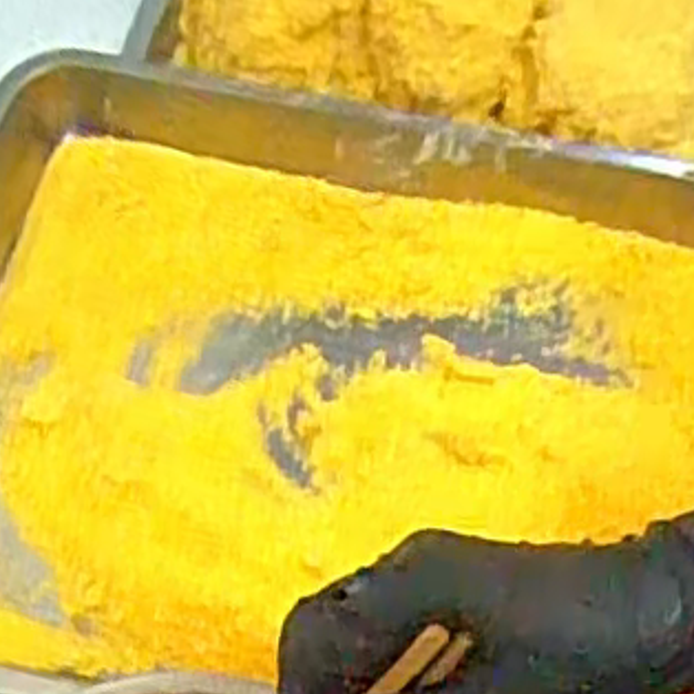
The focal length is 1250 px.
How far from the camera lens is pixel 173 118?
0.710 metres

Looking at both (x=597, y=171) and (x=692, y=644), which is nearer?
(x=692, y=644)

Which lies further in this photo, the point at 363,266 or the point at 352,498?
the point at 363,266

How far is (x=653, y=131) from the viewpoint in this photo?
696mm

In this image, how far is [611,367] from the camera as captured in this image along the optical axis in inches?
25.28

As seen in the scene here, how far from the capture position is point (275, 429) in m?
0.626

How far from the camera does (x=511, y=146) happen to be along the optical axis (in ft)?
2.208

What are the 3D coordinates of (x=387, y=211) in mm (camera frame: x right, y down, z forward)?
(23, -74, 701)

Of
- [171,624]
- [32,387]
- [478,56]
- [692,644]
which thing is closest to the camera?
[692,644]

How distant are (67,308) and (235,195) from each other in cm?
11.7

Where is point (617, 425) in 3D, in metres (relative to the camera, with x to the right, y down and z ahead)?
(0.133, 0.038, 0.609)

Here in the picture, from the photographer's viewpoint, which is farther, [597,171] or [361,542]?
[597,171]

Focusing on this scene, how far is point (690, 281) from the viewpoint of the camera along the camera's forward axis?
2.177 ft

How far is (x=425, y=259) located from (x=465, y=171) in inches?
2.05

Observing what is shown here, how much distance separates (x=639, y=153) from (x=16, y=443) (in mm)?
352

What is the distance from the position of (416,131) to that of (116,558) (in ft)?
0.924

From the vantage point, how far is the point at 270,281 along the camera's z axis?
2.203 ft

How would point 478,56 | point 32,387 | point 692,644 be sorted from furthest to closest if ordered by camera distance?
1. point 478,56
2. point 32,387
3. point 692,644

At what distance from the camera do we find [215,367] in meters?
0.646

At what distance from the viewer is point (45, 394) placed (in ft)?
2.041

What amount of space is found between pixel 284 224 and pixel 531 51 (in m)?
0.179

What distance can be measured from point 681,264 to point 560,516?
170 mm

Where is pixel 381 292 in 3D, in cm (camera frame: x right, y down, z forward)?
(1.8, -2.8, 67.1)
